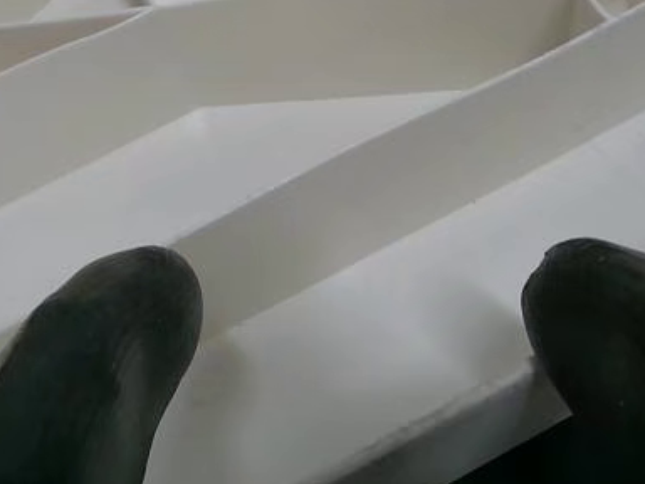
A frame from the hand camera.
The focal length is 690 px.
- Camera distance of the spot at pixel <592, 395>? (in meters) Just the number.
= 0.083
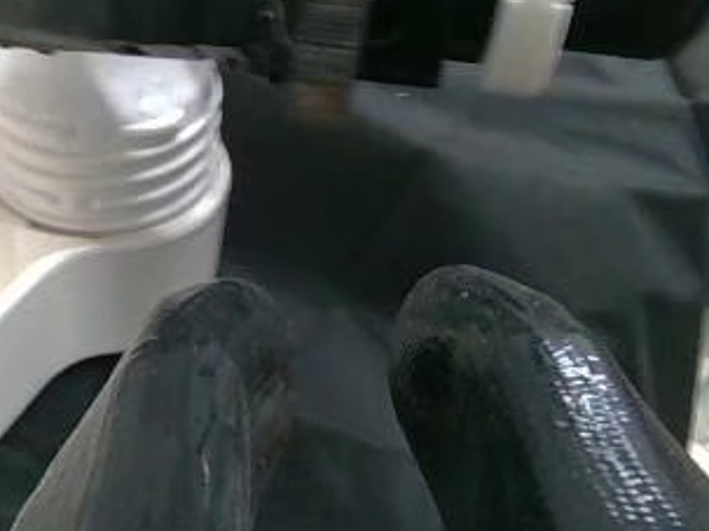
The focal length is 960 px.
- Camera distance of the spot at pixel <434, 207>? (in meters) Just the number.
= 0.257
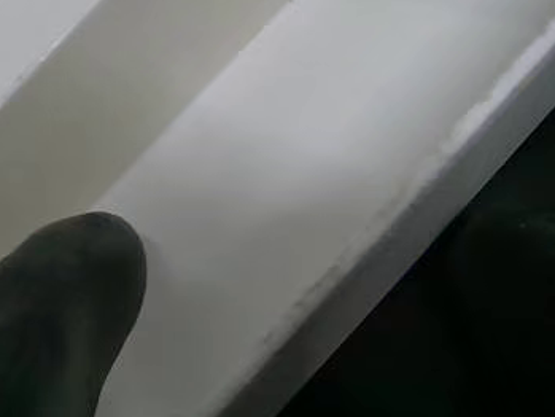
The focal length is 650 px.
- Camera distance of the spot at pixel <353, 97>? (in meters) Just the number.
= 0.116
